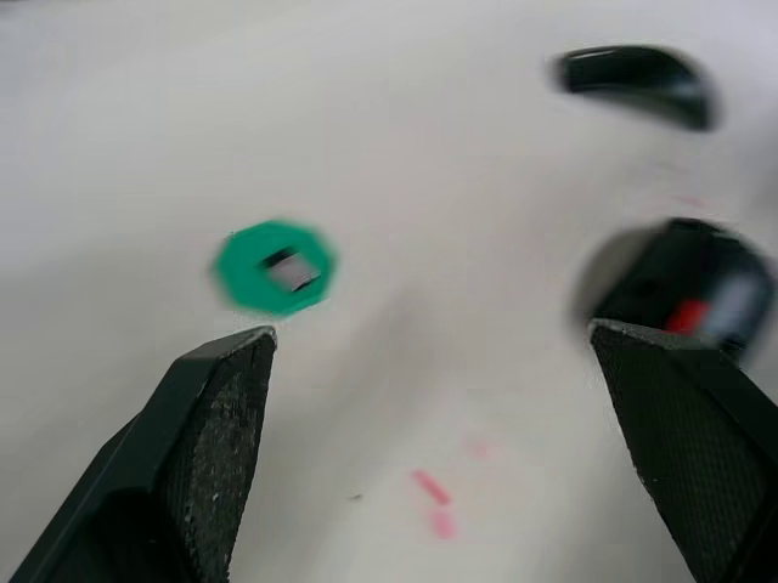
<question>gripper aperture needed for the green disc? Report lengths in cm.</question>
<answer>5 centimetres</answer>
<question>So how far away from us is the green disc in this picture? Report lengths in cm.</question>
<answer>19 centimetres</answer>
